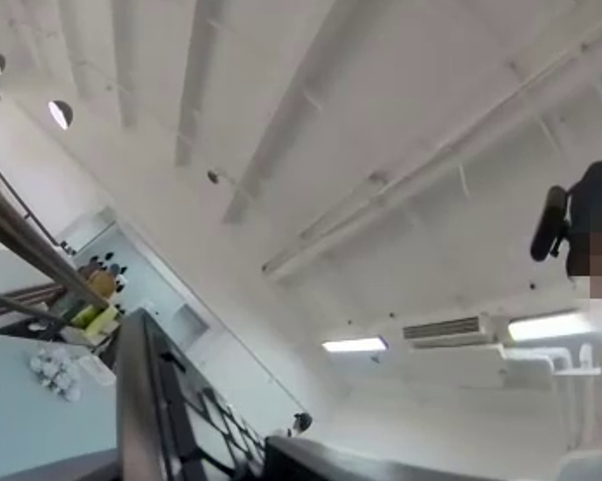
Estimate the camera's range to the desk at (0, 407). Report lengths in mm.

About 121 mm.

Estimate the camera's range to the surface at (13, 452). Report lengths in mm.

About 91 mm.

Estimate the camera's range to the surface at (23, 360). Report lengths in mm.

About 235 mm.

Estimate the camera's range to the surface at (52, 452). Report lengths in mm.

About 143 mm.

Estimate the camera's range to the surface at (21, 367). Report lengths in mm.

About 219 mm.

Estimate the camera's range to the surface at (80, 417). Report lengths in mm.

About 263 mm.

